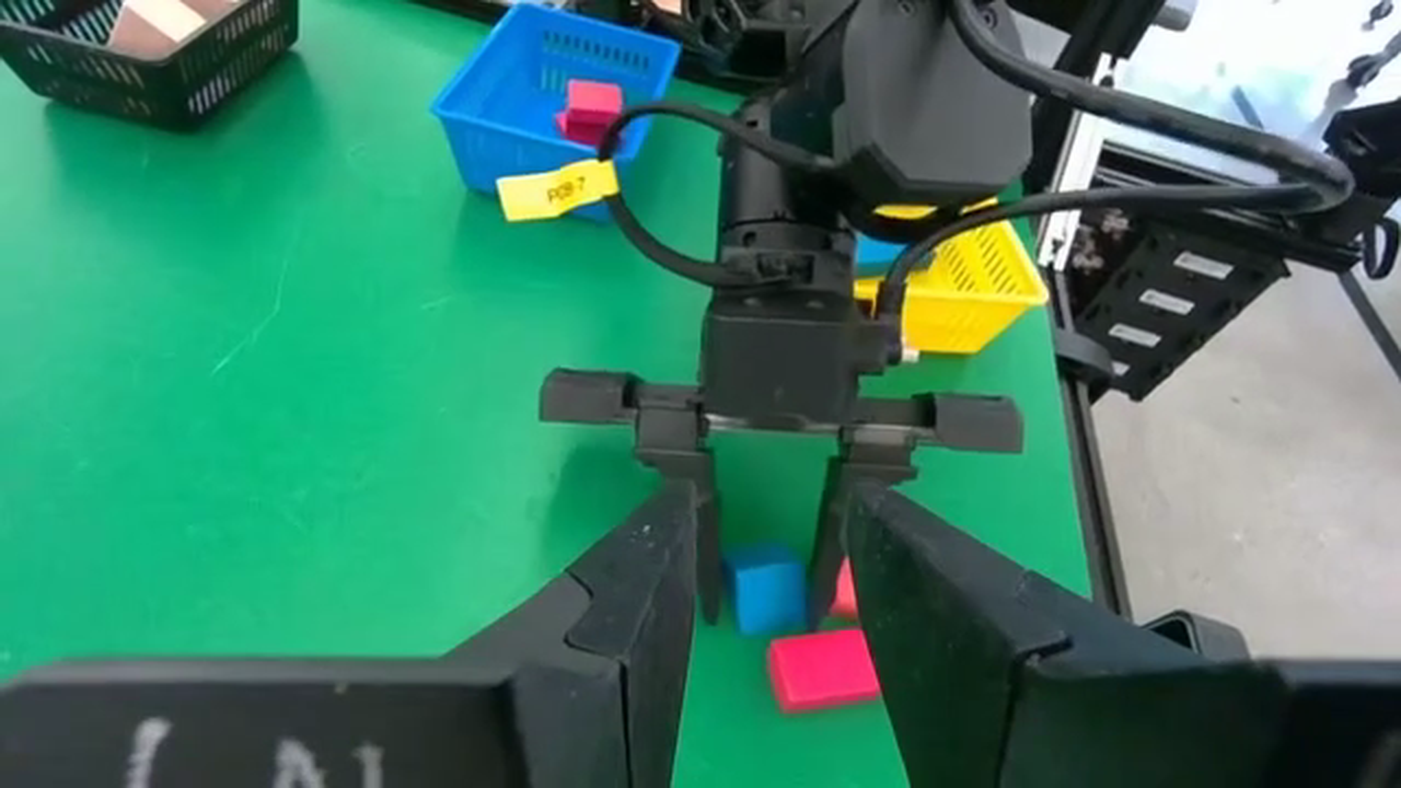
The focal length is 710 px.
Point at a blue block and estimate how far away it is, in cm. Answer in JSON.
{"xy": [767, 578], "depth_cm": 28.6}
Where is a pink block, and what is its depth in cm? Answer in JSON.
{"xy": [819, 664], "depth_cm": 27.7}
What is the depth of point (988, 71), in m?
0.19
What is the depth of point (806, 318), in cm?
23.3
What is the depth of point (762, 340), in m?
0.23
